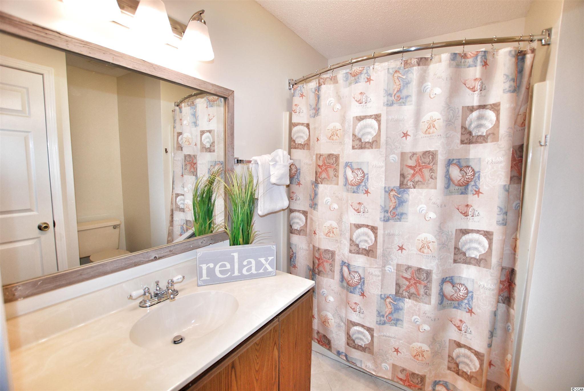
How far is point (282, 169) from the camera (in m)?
1.605
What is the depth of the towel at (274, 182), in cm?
165.7
